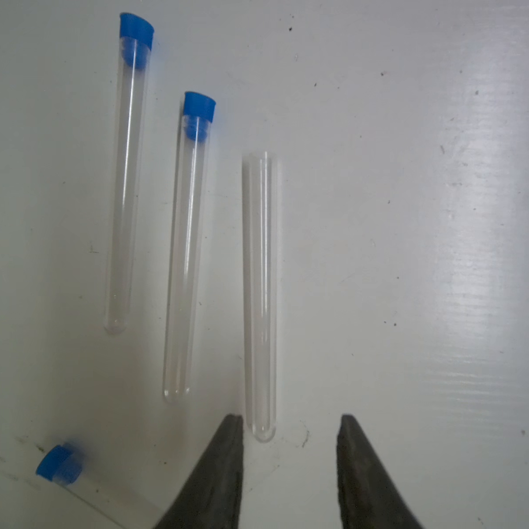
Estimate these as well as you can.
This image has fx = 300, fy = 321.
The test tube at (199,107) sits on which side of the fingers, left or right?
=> left
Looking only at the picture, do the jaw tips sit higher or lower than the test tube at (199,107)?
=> lower
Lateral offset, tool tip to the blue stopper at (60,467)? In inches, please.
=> left: 5.5 inches
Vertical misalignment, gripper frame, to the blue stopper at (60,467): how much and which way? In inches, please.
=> down: 3.7 inches
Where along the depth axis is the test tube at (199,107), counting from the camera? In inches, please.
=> 6.2 inches
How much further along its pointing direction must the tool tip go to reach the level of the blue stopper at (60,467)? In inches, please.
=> 1.8 inches
